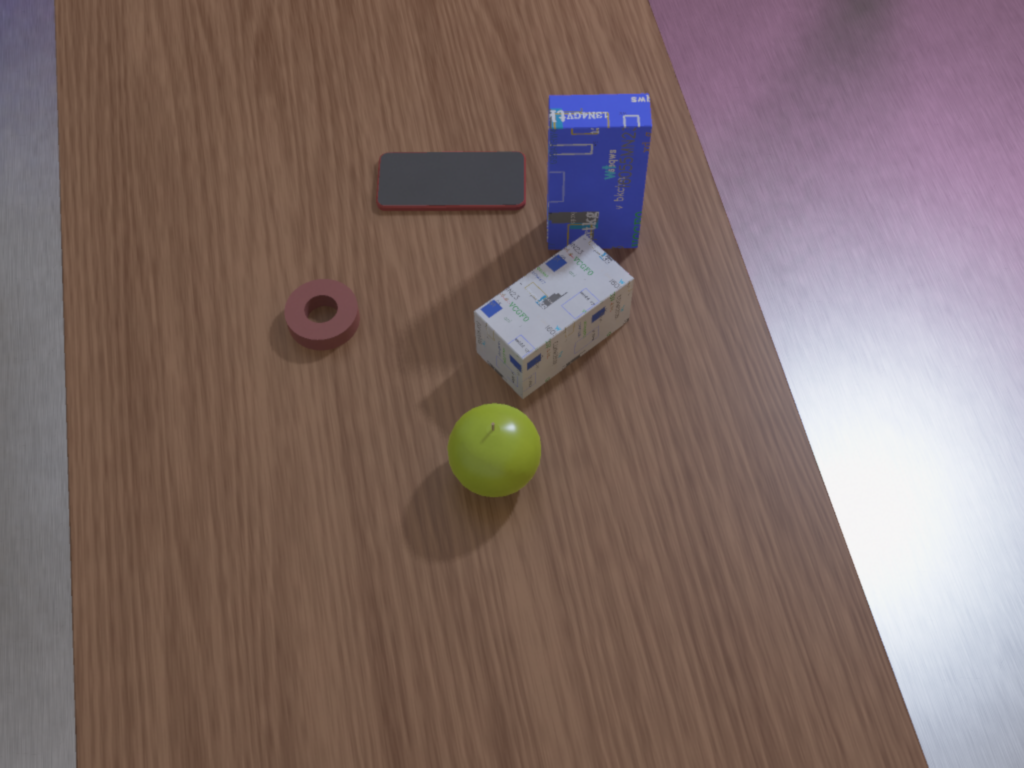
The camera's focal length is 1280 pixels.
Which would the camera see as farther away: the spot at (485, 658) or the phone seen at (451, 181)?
The phone seen at (451, 181).
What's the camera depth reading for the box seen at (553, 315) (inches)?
45.0 inches.
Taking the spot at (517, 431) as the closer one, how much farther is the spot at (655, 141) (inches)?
10.0 inches.
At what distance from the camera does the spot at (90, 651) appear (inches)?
41.8 inches.
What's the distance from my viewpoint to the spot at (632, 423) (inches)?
45.9 inches.
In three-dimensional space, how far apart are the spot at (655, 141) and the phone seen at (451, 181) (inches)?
8.6 inches.
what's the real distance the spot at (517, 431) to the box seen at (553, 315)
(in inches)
4.8 inches.
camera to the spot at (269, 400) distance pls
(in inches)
46.6 inches.
